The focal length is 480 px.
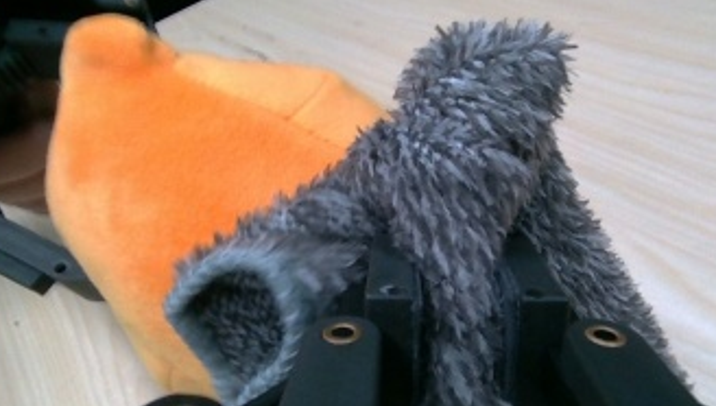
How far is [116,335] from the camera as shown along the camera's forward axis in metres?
0.231

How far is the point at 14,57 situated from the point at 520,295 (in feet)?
0.622

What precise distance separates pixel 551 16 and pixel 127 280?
0.336 meters

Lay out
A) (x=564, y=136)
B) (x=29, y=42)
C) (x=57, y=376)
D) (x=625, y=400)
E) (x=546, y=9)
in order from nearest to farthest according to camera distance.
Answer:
(x=625, y=400) → (x=29, y=42) → (x=57, y=376) → (x=564, y=136) → (x=546, y=9)

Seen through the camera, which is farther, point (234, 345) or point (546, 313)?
point (234, 345)

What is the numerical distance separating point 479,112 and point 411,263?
0.100 ft

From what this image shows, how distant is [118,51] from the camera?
157mm

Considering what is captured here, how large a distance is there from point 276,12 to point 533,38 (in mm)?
435

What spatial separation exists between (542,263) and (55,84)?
212 millimetres

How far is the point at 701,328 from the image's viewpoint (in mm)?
162

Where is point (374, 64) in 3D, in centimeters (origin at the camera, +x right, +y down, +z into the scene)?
(1.3, -10.3, 35.9)

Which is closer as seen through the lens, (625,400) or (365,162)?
(625,400)

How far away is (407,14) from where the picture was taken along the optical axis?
40.6cm

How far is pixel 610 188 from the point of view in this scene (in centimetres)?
21.9

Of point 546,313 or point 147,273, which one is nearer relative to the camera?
point 546,313

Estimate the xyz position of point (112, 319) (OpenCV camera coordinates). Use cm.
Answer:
(-11.9, 5.7, 23.9)

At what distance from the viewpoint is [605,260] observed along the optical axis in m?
0.097

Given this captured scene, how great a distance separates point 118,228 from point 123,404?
0.100 meters

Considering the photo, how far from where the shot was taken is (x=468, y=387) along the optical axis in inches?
2.84

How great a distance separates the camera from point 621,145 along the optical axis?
0.237 metres

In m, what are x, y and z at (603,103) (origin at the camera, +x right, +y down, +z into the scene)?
(0.142, -0.057, 0.264)

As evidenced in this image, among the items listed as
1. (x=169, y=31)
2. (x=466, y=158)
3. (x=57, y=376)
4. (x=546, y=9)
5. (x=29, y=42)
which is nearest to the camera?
(x=466, y=158)

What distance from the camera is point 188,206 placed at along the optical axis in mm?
145
